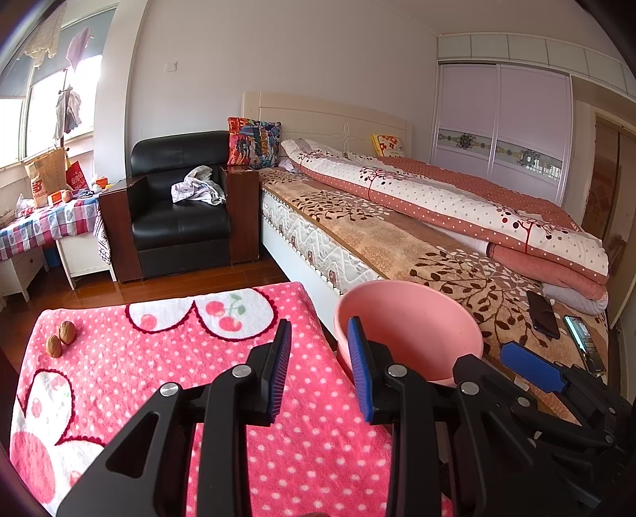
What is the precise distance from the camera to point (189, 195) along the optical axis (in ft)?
4.072

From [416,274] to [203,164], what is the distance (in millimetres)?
1557

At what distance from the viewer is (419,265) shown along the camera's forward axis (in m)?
0.523

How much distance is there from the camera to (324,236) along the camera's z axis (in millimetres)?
803

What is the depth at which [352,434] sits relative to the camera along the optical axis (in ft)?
0.654

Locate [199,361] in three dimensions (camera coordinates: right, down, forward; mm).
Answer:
(-151, 126, 266)

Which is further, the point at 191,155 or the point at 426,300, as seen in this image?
the point at 191,155

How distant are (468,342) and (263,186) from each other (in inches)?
48.04

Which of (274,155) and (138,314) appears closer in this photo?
(138,314)

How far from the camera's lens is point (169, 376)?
23.4cm

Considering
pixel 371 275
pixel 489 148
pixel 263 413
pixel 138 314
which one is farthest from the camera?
pixel 489 148

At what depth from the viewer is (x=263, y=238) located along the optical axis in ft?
4.703

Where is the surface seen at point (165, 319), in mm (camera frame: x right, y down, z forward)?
(-231, 86, 309)

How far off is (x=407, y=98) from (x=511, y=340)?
2.800 metres

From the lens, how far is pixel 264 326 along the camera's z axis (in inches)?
13.23

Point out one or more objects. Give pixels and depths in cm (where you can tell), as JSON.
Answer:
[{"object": "bed", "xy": [398, 239], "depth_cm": 63.5}, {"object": "black armchair", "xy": [179, 215], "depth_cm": 113.8}, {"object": "pink polka-dot cloth", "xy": [159, 358], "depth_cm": 25.3}, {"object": "checked-cloth side table", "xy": [40, 227]}]

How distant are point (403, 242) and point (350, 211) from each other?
0.875 ft

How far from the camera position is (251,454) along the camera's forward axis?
6.90 inches
